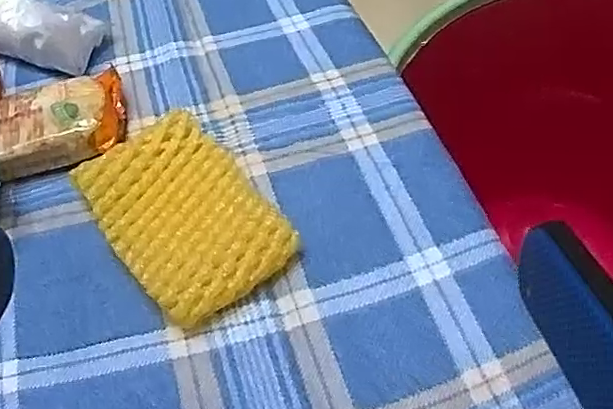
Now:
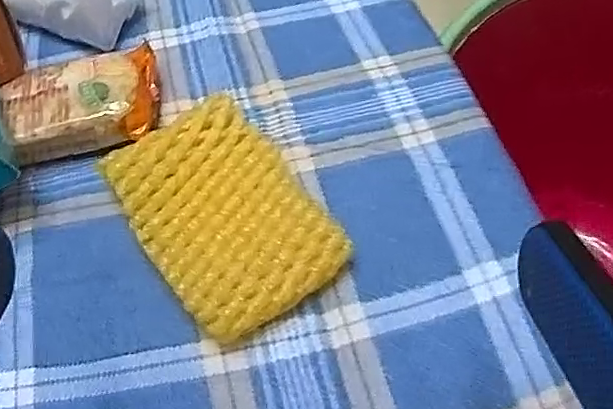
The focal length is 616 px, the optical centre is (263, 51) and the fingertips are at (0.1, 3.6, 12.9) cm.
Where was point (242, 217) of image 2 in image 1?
[199, 216]
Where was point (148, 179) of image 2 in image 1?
[114, 186]
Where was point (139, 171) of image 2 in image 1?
[106, 179]
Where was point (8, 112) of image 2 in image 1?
out of view
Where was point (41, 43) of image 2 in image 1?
[17, 72]
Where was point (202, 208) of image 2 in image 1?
[163, 209]
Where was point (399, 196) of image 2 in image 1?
[344, 193]
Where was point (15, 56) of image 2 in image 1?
out of view
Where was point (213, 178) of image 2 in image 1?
[173, 183]
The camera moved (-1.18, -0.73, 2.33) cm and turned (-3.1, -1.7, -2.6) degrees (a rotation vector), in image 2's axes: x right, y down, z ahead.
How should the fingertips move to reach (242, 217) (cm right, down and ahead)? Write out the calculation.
Same point in image 1: (199, 216)
Lens distortion: small
Corrected for the turn = (199, 216) rotated by (3.1, 1.7, 2.6) degrees = (212, 178)
Shift in y = 178 - 217 = -39 px
Pixels from centre = 178 - 51 = 127 px
Depth = (focal length * move down - pixels from centre * move ahead) / shift = (616 * (-0.73) - 127 * 2.33) / (-39) = (-449.68 - 295.91) / (-39) = -745.59 / (-39) = 19.1 cm
Right of the camera: about -0.7 cm
Down from the camera: about 5.3 cm
From the fingertips = (right, down, depth) - fingertips = (-0.7, 5.3, 19.1) - (0.1, 3.6, 12.9) = (-0.8, 1.7, 6.2) cm
Is that point where the fingertips would close? no
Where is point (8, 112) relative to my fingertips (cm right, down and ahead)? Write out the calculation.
Same point in image 1: out of view, so can't triangulate
Estimated depth: about 22.3 cm
Right of the camera: about -9.8 cm
Down from the camera: about 2.4 cm
From the fingertips = (right, down, depth) - fingertips = (-9.8, 2.4, 22.3) - (0.1, 3.6, 12.9) = (-9.9, -1.2, 9.4) cm
Is that point where the fingertips would close? no
